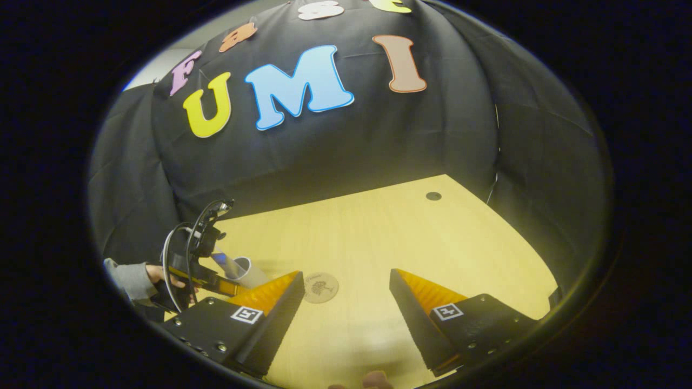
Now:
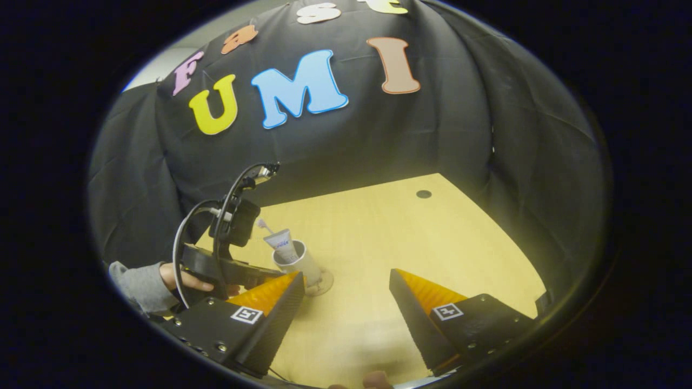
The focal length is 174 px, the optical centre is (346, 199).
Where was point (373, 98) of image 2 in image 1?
[379, 96]
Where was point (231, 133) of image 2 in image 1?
[224, 135]
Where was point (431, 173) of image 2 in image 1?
[439, 174]
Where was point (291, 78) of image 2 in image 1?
[290, 74]
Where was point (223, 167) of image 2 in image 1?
[217, 172]
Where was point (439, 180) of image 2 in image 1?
[447, 181]
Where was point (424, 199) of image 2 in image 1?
[433, 200]
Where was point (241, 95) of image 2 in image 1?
[236, 94]
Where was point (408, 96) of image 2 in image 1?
[415, 95]
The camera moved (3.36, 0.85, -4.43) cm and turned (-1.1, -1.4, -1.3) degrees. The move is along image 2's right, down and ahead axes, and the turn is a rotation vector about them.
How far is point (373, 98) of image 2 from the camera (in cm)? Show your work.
Match in image 1: (379, 96)
Lens distortion: too large to triangulate
Depth ≈ 51.2 cm
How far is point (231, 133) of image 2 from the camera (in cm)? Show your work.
Match in image 1: (224, 135)
Lens distortion: too large to triangulate
Depth ≈ 61.8 cm
